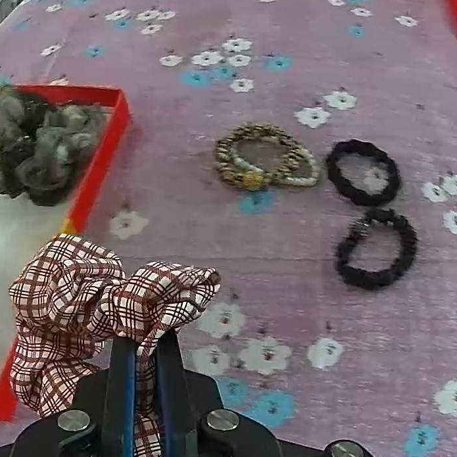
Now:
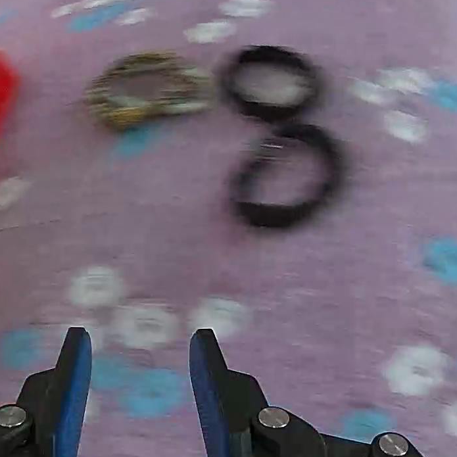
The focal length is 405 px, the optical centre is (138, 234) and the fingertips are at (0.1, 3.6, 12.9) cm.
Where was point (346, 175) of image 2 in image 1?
[415, 254]
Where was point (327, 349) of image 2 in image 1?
[397, 379]
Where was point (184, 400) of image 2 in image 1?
[292, 415]
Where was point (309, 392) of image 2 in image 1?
[384, 409]
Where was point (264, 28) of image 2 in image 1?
[352, 122]
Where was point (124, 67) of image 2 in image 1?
[247, 135]
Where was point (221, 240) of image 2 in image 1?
[324, 292]
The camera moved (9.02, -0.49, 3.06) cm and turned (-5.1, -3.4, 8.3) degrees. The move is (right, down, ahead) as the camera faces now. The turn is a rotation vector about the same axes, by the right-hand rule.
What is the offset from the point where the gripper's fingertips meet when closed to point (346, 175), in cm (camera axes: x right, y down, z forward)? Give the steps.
Same point in image 1: (415, 254)
Lens distortion: too large to triangulate
Depth by eye ≈ 17.7 cm
Right of the camera ≈ 10.2 cm
Down from the camera ≈ -2.9 cm
Offset = (right, down, depth) - fingertips = (10.2, -2.9, 17.7) - (0.1, 3.6, 12.9) = (10.1, -6.5, 4.8) cm
Between the fingers? no
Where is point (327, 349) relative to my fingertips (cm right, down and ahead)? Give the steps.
Same point in image 1: (397, 379)
Lens distortion: too large to triangulate
Depth by eye ≈ 15.3 cm
Right of the camera ≈ 8.0 cm
Down from the camera ≈ 4.9 cm
Offset = (right, down, depth) - fingertips = (8.0, 4.9, 15.3) - (0.1, 3.6, 12.9) = (7.9, 1.3, 2.4) cm
Between the fingers? no
